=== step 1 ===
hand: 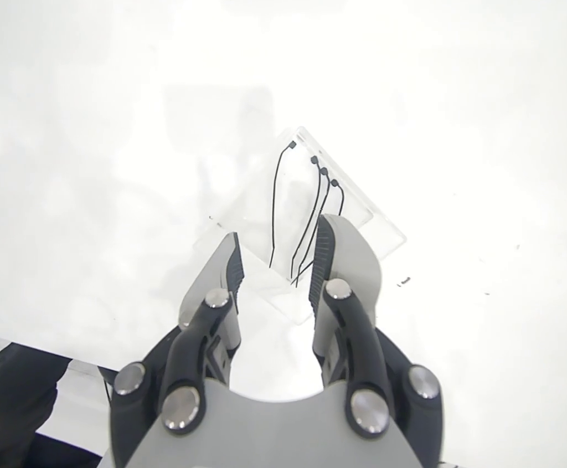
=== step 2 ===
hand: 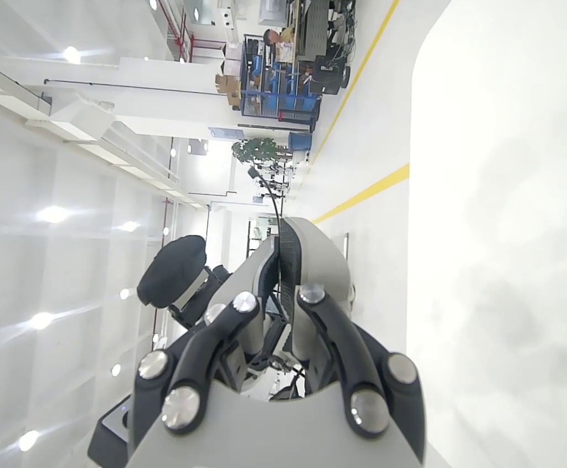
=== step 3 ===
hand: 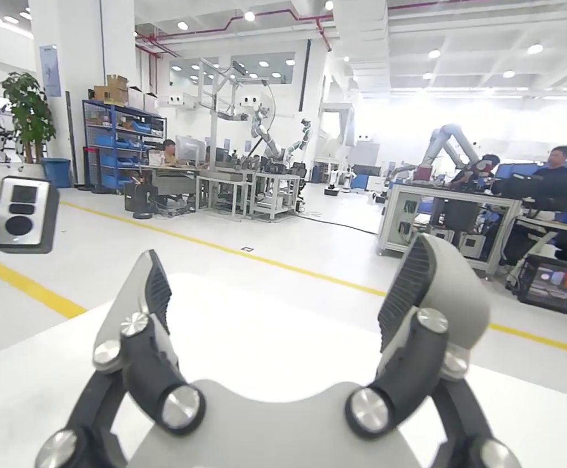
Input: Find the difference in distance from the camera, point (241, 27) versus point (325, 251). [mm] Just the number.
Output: 2803
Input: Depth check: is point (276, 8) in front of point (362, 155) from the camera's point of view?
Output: Yes
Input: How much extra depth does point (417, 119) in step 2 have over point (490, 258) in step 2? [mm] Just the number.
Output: 155
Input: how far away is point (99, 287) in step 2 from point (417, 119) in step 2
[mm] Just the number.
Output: 6175
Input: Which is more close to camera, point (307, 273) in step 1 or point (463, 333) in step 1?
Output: point (307, 273) in step 1
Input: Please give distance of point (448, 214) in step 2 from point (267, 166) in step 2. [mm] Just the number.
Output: 6221
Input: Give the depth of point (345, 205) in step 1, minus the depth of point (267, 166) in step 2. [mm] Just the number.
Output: -6095
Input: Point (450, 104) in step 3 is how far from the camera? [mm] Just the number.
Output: 6061
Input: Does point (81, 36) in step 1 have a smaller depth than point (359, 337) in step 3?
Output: Yes
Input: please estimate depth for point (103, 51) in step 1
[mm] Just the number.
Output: 138
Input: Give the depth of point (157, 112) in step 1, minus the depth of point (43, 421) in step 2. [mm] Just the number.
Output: -3732
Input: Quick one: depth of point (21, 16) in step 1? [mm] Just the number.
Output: 130
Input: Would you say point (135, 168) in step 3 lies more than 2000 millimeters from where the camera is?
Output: Yes
